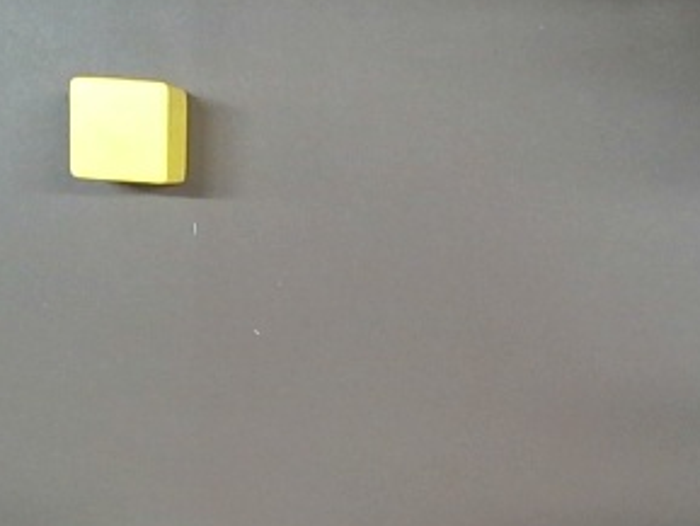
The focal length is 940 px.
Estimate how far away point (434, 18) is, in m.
0.501
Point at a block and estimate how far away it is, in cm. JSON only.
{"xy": [127, 134], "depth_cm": 46.2}
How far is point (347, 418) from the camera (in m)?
0.553
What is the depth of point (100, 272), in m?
0.534
